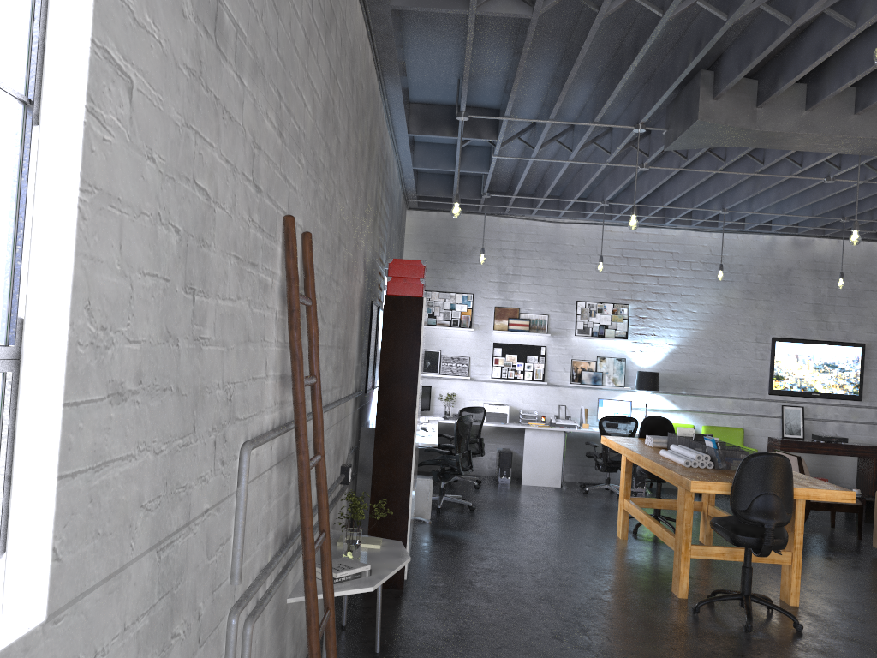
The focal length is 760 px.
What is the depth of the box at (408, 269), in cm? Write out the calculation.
Endpoints: (388, 268), (425, 270)
Actual span ≈ 26.6 cm
Apparent span = √((425 − 388)² + (270 − 268)²) = 37 px
Depth = focal length × actual span ÷ apparent span = 760 × 26.6 ÷ 37 = 546.4 cm
